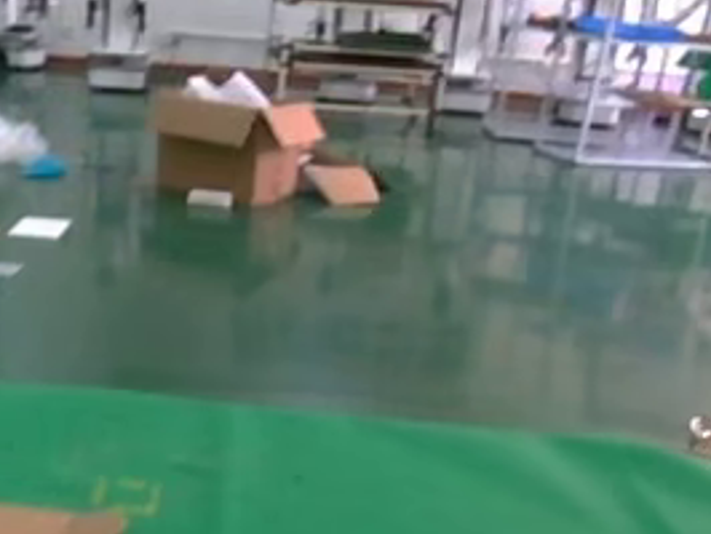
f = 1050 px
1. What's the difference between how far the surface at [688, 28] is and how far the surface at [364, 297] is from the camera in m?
2.12 m
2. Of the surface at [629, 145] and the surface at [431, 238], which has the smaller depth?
The surface at [431, 238]
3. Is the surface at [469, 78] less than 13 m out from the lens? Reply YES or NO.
YES
